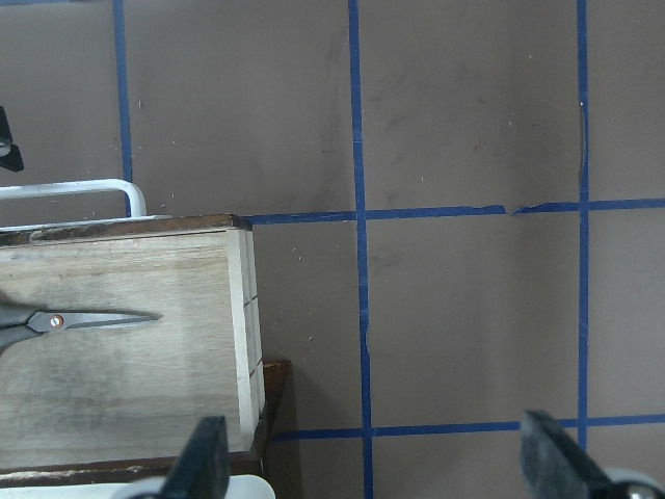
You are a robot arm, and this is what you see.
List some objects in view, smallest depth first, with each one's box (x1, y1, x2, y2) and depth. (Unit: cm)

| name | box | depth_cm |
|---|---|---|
| gray scissors | [0, 301, 158, 354] | 38.8 |
| wooden drawer box | [0, 215, 265, 469] | 39.6 |

